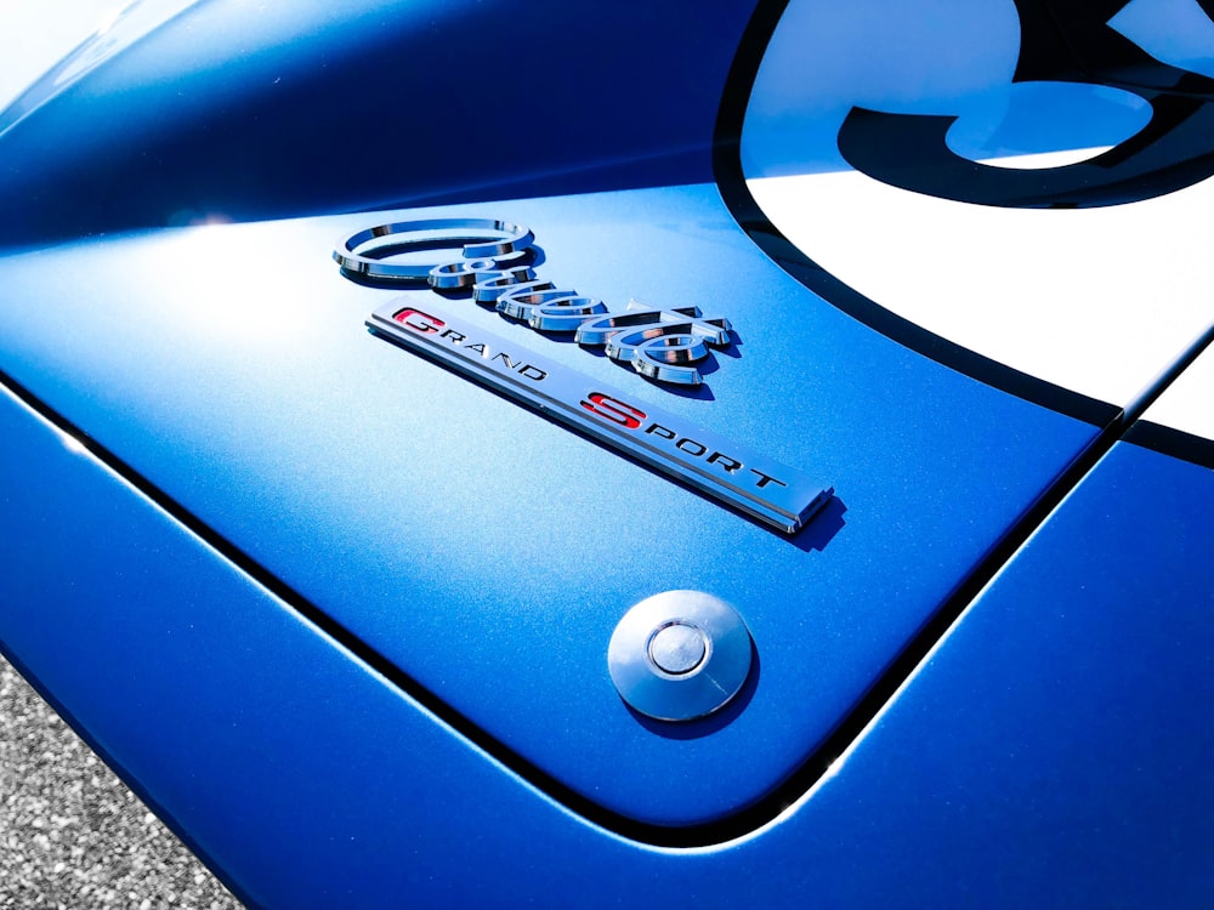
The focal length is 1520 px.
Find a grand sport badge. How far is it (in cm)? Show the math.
Position in the image: (556, 382)
Endpoints: (356, 233), (822, 502)
Size in the image = sqrt((822 - 356)^2 + (502 - 233)^2) = 538 px
Physical size ≈ 18.1 cm
Distance from the camera = focal length * physical size / size in the image = 1520 * 18.1 / 538 = 51.1 cm
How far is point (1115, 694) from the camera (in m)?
0.407
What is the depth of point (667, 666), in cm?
41.7
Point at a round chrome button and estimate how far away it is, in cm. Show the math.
Position in the image: (679, 655)
Endpoints: (611, 672), (749, 637)
Size in the image = sqrt((749 - 611)^2 + (672 - 637)^2) = 142 px
Physical size ≈ 3.9 cm
Distance from the camera = focal length * physical size / size in the image = 1520 * 3.9 / 142 = 41.7 cm
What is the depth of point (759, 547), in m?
0.443
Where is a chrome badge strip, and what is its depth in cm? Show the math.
Position in the image: (607, 415)
Endpoints: (378, 310), (815, 510)
Size in the image = sqrt((815 - 378)^2 + (510 - 310)^2) = 481 px
Physical size ≈ 15.3 cm
Distance from the camera = focal length * physical size / size in the image = 1520 * 15.3 / 481 = 48.3 cm
